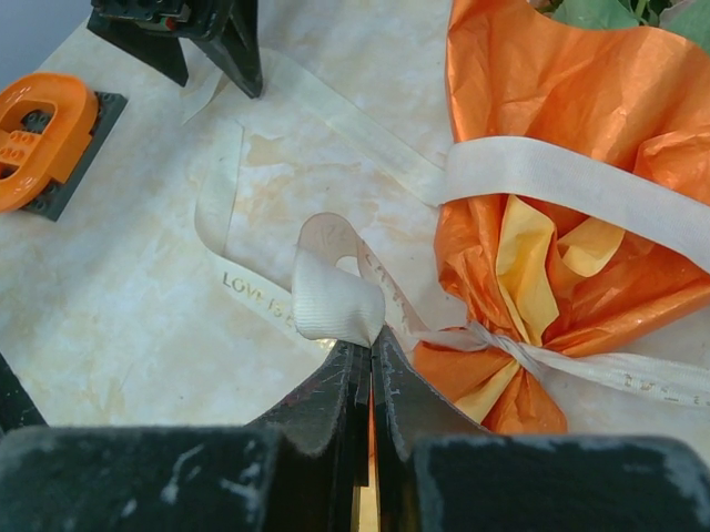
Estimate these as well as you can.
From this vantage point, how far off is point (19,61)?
~21.9in.
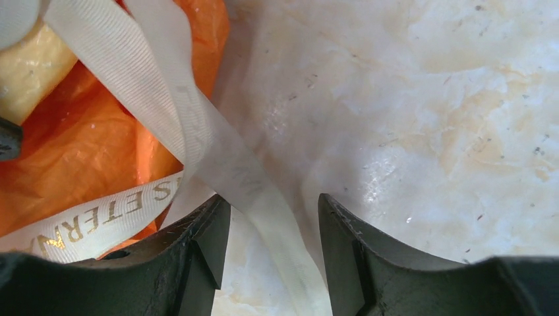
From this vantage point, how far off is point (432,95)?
~5.4in.
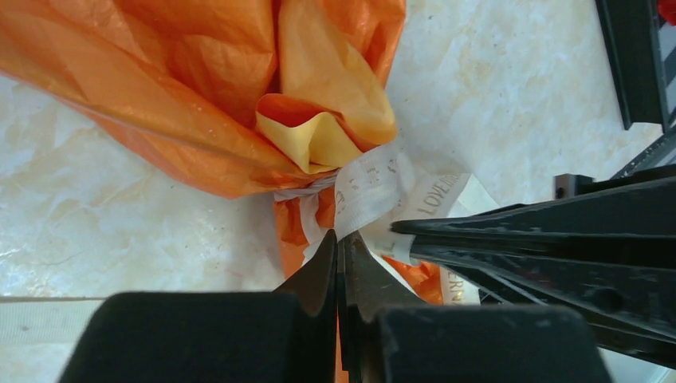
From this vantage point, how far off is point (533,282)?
~4.8in.
